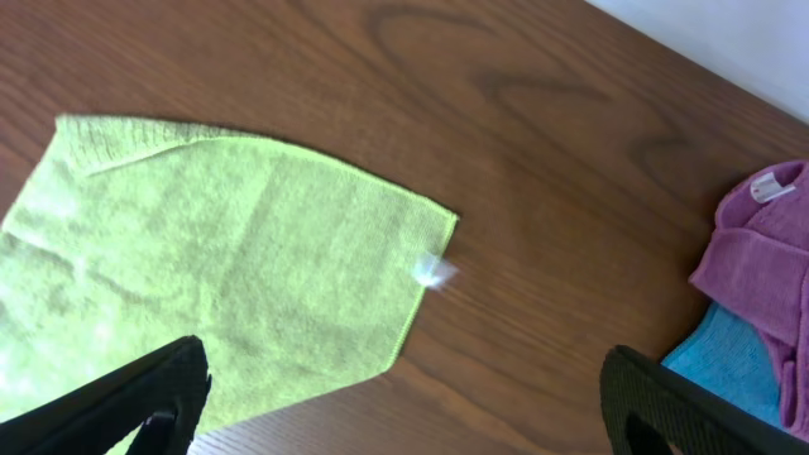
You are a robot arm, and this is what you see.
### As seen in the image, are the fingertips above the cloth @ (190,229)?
No

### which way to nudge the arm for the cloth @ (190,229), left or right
Left

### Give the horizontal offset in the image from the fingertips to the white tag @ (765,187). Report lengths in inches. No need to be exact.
Right 11 in

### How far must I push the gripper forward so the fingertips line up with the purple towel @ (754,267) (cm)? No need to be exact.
20 cm

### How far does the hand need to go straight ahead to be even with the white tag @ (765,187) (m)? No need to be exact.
0.23 m

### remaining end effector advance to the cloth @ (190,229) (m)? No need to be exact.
0.21 m

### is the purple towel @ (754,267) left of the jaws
No

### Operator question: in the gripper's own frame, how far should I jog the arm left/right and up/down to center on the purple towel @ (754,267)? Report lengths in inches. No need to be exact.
Right 11 in / down 3 in

